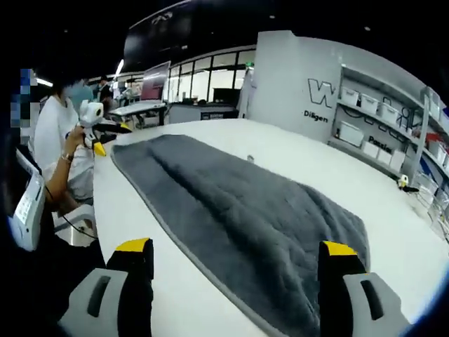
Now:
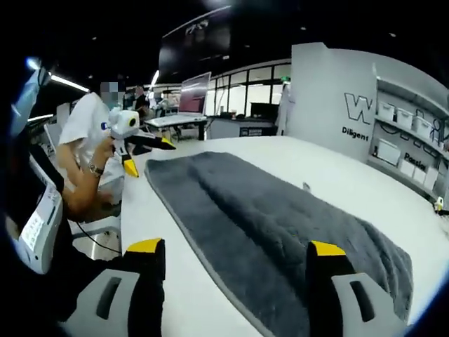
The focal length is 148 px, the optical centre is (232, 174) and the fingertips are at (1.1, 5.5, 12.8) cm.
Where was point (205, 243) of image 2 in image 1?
[168, 215]
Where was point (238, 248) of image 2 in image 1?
[194, 217]
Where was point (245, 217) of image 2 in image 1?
[193, 187]
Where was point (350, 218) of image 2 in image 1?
[291, 184]
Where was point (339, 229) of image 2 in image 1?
[278, 192]
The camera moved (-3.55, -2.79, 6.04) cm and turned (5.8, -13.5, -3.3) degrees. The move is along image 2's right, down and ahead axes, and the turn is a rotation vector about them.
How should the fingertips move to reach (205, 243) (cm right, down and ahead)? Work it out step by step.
Same point in image 1: (168, 215)
Lens distortion: too large to triangulate
Depth ≈ 19.0 cm
Right of the camera ≈ -3.7 cm
Down from the camera ≈ 9.6 cm
From the fingertips = (right, down, depth) - fingertips = (-3.7, 9.6, 19.0) - (1.1, 5.5, 12.8) = (-4.8, 4.1, 6.2) cm
Between the fingers? no
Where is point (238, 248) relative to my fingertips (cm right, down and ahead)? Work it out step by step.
Same point in image 1: (194, 217)
Lens distortion: too large to triangulate
Depth ≈ 18.4 cm
Right of the camera ≈ 0.8 cm
Down from the camera ≈ 10.0 cm
From the fingertips = (right, down, depth) - fingertips = (0.8, 10.0, 18.4) - (1.1, 5.5, 12.8) = (-0.3, 4.5, 5.6) cm
Between the fingers? no
